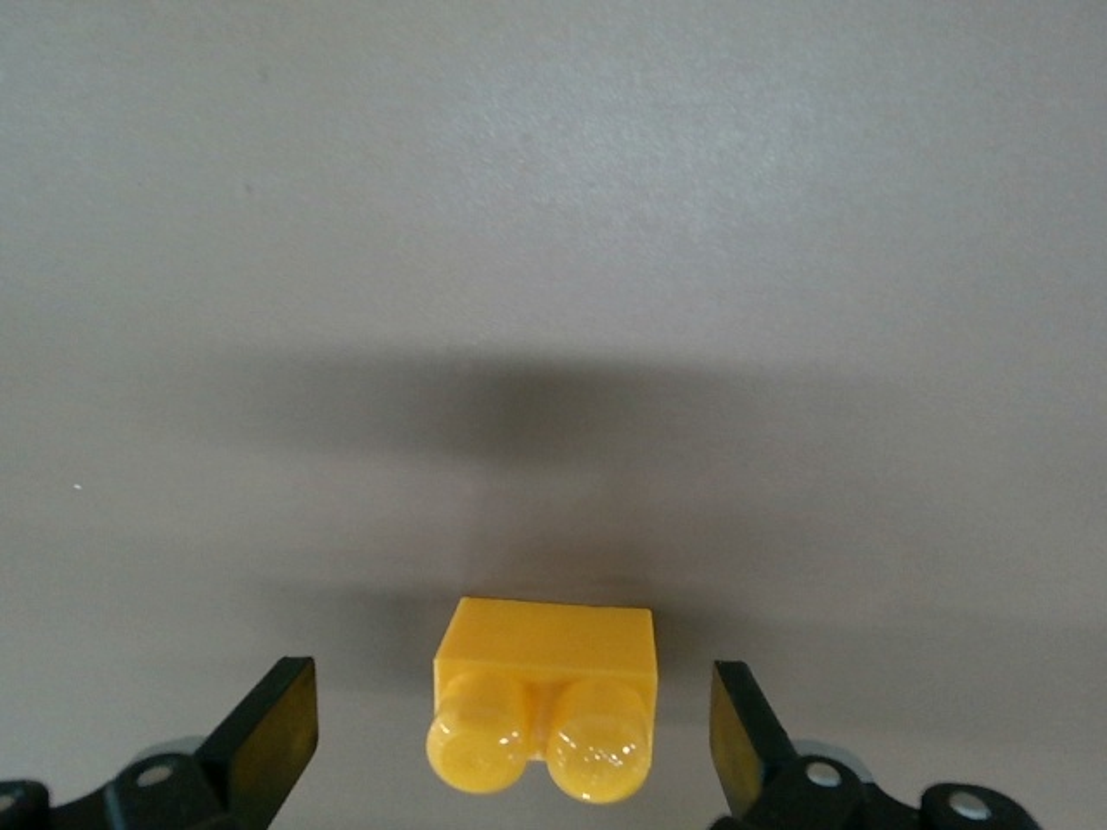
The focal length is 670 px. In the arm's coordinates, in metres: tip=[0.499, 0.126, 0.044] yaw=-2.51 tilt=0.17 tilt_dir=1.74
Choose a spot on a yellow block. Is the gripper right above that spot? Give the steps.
Yellow block: at (540, 682)
Where the gripper would land: (540, 571)
Error right in the image ≈ 0.004 m
Error up in the image ≈ -0.017 m
Image right, in the arm's axes = (cos(yaw), sin(yaw)) = (cos(-2.51), sin(-2.51)) = (-0.807, -0.590)
Image up, in the arm's axes = (-sin(yaw), cos(yaw)) = (0.590, -0.807)
Move = error right × image right + error up × image up = 0.004 × (-0.807, -0.590) + (-0.017) × (0.590, -0.807) = (-0.013, 0.011) m
Target = tip + move = (0.499, 0.126) + (-0.013, 0.011) = (0.486, 0.137) m
Distance to move = √((-0.013)² + 0.011²) = 0.017 m
Lined up (within 0.02 m)? 0.017 < 0.02, so yes
